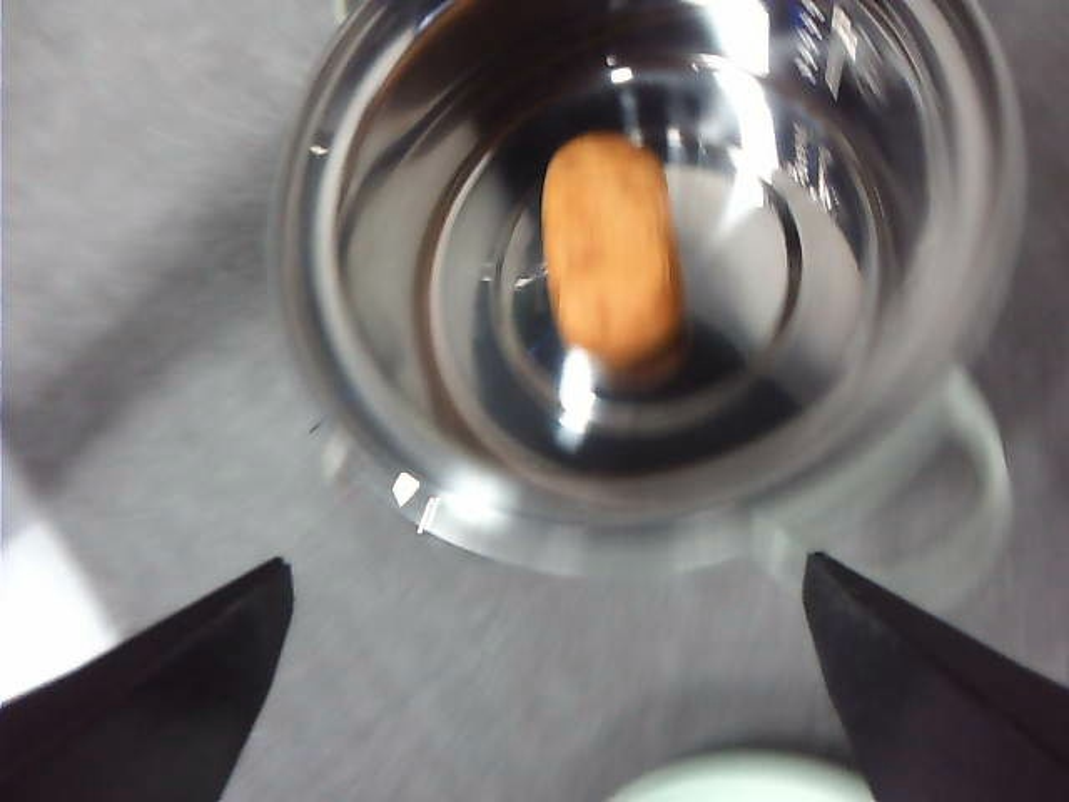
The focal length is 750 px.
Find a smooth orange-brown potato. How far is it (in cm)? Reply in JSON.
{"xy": [607, 216], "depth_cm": 27.6}
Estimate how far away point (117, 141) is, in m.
0.478
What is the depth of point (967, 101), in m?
0.218
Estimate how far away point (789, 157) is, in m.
0.295
